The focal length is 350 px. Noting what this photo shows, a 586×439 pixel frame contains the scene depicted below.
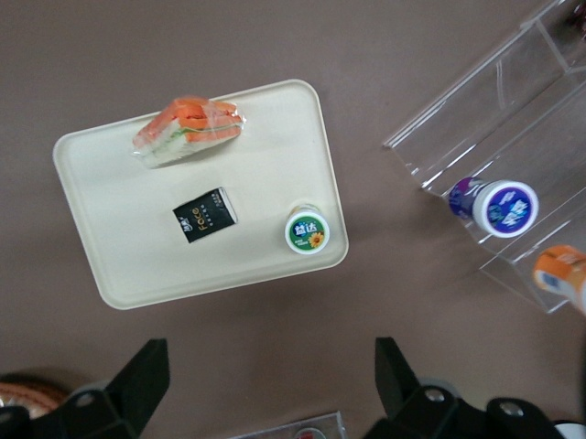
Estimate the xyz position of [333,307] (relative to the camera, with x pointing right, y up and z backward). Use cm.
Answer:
(5.6, -13.4, -53.8)

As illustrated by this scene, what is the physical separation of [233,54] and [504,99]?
1.229 ft

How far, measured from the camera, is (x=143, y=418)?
117 mm

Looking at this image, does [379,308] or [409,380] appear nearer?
[409,380]

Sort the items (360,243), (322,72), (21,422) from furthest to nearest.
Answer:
(360,243) > (322,72) > (21,422)

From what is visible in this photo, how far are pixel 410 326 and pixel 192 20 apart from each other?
540mm

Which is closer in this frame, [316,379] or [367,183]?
[367,183]

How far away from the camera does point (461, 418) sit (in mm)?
92

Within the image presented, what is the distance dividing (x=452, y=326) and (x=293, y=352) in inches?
9.83

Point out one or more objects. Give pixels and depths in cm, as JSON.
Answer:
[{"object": "tray", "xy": [110, 238], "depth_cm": 52.4}]

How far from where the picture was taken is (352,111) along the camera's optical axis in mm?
486

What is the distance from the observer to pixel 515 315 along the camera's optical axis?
536mm

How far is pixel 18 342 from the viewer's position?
55.9 cm

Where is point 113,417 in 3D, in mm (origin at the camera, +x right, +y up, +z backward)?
(-47, -51, -90)

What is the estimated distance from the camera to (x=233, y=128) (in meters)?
0.471

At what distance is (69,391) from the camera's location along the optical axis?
22.55 inches

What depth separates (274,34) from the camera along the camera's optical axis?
1.539 feet

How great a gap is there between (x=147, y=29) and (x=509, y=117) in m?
0.508
